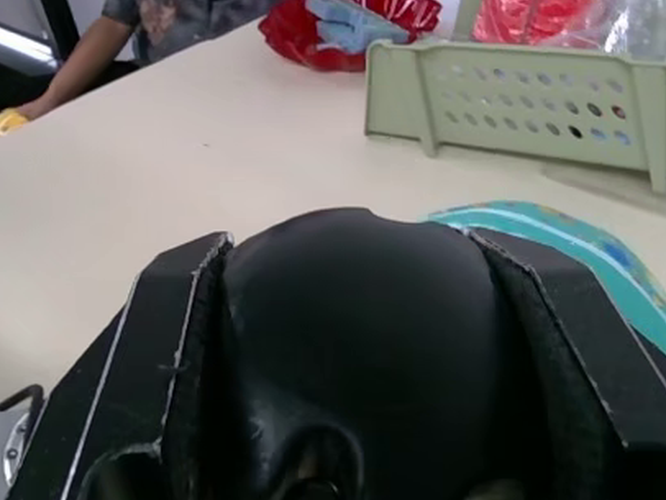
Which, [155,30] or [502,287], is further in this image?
[155,30]

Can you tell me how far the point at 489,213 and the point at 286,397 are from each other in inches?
10.23

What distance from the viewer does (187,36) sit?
123.8 centimetres

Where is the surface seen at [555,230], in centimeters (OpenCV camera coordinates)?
(10.0, -0.9, 29.7)

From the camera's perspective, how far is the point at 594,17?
0.57m

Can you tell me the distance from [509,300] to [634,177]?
542 millimetres

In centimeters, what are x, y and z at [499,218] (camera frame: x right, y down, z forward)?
(7.7, -1.5, 30.6)

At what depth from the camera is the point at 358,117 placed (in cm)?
69.8

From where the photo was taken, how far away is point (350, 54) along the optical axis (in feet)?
2.47

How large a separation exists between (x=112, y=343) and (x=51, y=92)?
135.3cm

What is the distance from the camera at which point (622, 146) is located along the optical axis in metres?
0.54

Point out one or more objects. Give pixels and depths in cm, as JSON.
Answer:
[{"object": "black handle", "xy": [358, 364], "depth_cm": 6.7}]

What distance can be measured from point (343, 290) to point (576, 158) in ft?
1.78

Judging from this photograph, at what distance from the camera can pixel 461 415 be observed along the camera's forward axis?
0.07m

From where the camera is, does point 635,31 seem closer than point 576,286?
No

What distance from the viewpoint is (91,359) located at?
64 mm

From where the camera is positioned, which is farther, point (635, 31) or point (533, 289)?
point (635, 31)

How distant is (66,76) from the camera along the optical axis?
1.27 meters
